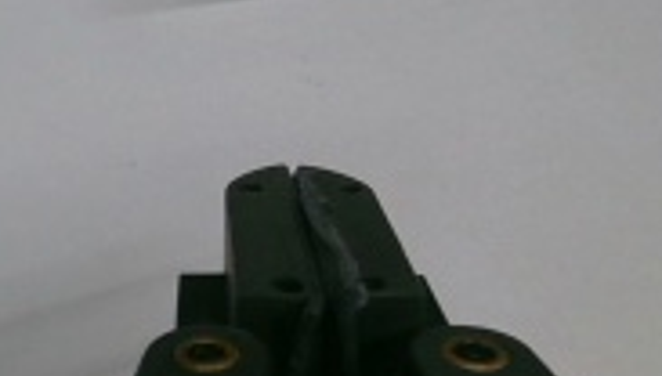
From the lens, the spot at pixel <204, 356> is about 76 mm away.
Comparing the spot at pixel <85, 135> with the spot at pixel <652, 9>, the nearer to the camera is the spot at pixel <85, 135>.
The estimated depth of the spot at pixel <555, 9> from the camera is 285 mm.
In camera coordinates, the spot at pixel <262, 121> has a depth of 208 mm.
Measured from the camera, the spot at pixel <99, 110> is 189 mm away.
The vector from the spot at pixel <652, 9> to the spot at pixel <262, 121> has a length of 178 mm.
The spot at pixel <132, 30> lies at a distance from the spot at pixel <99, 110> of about 28 mm.
